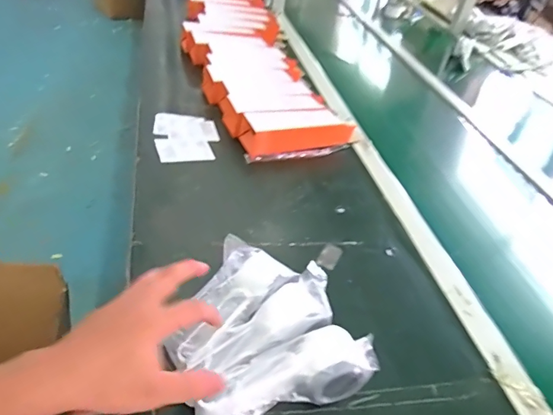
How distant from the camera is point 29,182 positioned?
6.018ft

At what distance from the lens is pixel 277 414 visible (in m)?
0.43

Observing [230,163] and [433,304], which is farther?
[230,163]

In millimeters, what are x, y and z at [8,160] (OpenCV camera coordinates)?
(-1126, -198, 1887)

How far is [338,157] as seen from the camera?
845mm

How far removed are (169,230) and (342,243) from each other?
246 mm

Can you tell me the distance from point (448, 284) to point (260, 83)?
0.52 meters

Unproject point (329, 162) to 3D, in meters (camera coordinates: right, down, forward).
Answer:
(0.098, -0.082, 0.826)

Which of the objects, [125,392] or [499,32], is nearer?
[125,392]

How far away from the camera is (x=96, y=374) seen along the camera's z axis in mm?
320

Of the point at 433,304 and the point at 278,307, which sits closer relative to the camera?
the point at 278,307

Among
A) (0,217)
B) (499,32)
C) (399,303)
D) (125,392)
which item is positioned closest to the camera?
(125,392)

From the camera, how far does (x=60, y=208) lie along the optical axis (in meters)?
1.79

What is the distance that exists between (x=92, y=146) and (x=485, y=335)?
6.285ft

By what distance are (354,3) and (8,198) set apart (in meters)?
1.85

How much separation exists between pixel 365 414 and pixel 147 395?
9.02 inches

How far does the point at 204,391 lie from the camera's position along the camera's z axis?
346 mm

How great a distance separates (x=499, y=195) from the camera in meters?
2.52

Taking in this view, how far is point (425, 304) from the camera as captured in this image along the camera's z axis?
58.6 cm

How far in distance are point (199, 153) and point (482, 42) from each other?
123.4 centimetres

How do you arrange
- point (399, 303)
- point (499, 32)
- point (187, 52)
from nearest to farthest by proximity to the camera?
point (399, 303)
point (187, 52)
point (499, 32)

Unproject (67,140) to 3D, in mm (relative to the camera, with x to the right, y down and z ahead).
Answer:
(-957, -306, 2063)

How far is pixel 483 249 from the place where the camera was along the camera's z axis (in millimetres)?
2060
